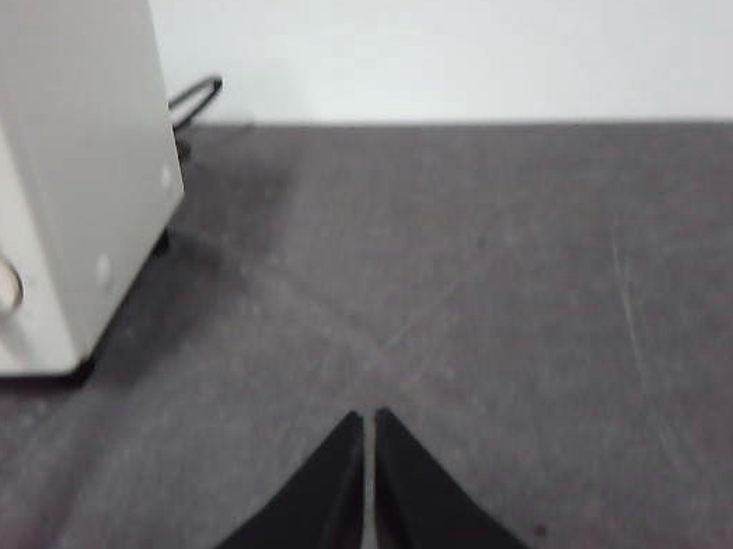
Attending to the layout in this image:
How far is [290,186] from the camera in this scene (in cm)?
54.7

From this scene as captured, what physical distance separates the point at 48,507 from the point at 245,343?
127 mm

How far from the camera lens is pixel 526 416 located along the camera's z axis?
30.5cm

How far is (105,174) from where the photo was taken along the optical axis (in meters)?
0.322

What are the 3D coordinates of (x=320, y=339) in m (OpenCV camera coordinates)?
(-0.026, 0.037, 0.359)

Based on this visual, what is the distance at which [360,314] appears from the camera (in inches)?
14.94

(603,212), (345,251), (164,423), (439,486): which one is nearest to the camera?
(439,486)

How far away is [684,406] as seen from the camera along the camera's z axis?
0.310 metres

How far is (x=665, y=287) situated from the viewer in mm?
402

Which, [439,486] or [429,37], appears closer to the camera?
[439,486]

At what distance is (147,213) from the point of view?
38.5 cm

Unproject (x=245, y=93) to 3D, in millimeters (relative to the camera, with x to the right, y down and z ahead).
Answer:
(-131, -197, 689)

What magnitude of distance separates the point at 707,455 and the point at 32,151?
31.4 centimetres

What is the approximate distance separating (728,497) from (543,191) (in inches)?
12.57

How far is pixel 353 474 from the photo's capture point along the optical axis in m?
0.097

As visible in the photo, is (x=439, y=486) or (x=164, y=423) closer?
(x=439, y=486)

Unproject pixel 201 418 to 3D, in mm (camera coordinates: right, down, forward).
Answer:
(-80, 69, 305)

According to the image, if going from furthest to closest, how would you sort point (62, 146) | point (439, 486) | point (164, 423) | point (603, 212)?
1. point (603, 212)
2. point (164, 423)
3. point (62, 146)
4. point (439, 486)

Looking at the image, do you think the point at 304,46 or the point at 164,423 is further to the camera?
the point at 304,46

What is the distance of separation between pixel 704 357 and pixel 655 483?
4.11 inches

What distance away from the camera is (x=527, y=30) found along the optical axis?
0.650 metres

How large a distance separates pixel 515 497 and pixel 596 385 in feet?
0.295

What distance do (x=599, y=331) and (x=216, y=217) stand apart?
0.963 feet
